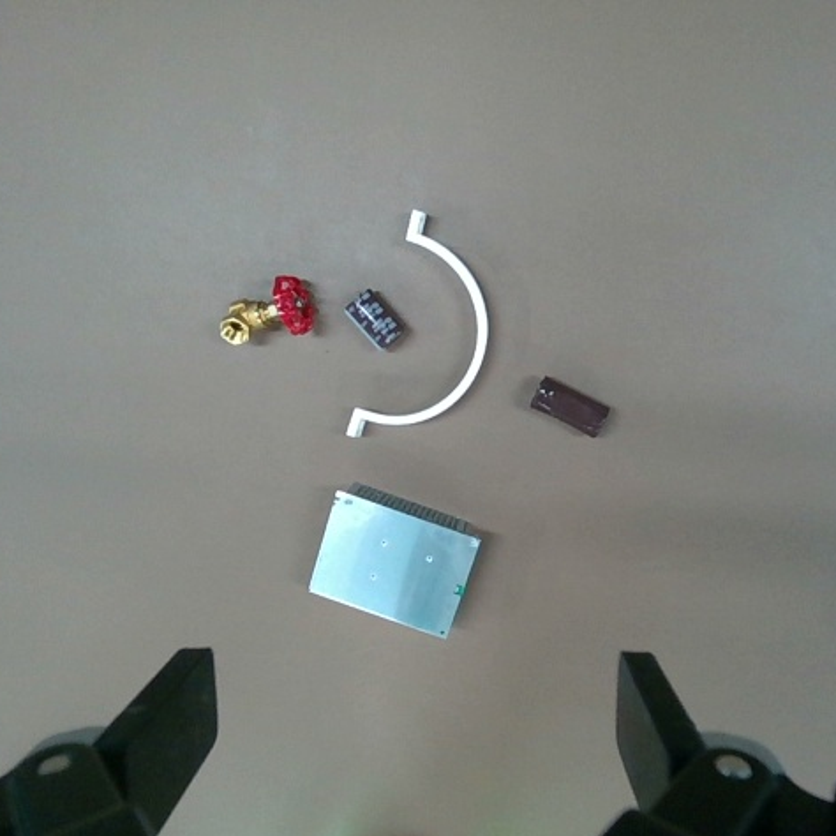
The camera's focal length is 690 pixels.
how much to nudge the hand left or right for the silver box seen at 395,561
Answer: To line the gripper up with the silver box seen at 395,561, it needs to move 4.5 centimetres left.
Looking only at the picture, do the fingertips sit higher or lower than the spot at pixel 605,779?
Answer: The fingertips are higher in the picture.
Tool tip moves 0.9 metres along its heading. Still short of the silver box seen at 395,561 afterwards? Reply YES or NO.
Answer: NO.
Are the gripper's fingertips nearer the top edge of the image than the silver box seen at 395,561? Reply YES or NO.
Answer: NO.
